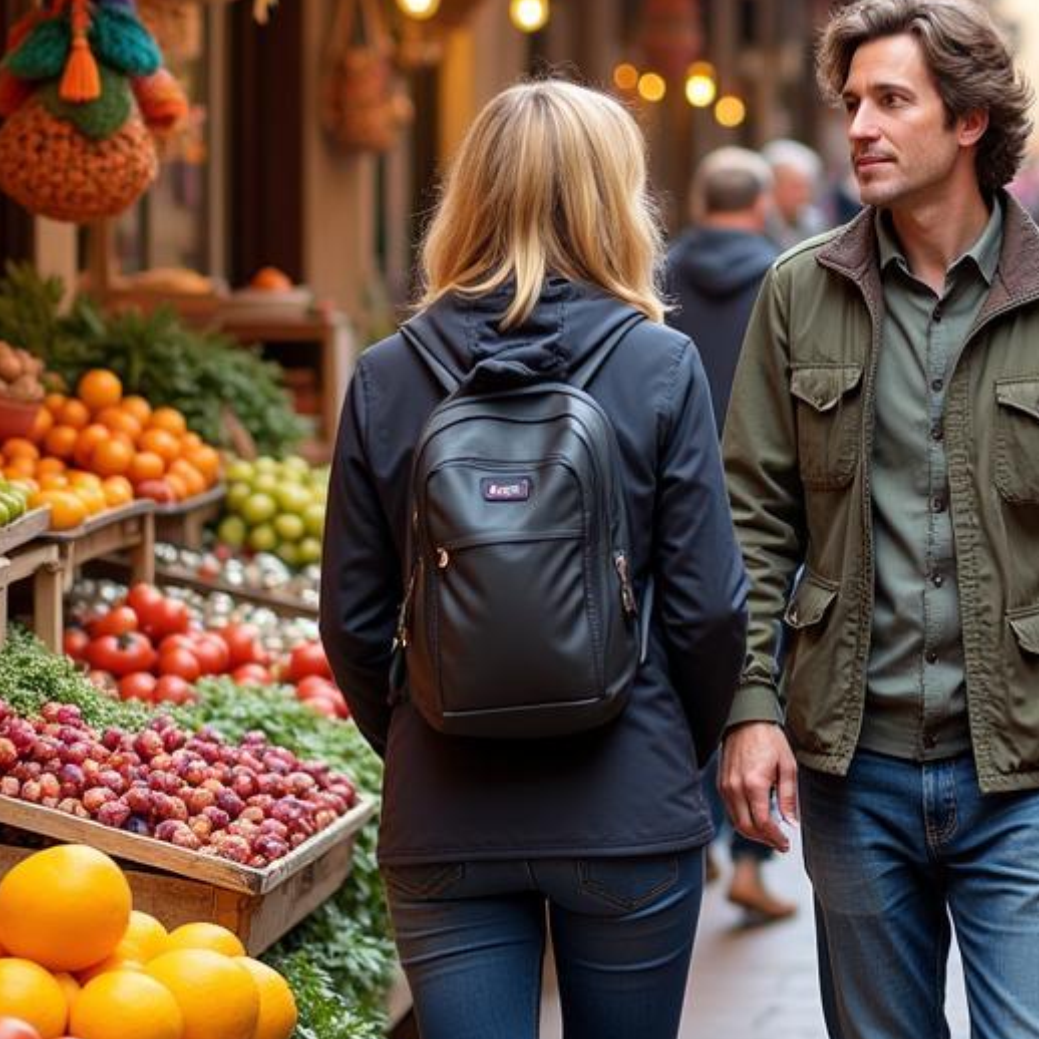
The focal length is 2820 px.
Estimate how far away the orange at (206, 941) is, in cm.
428.1
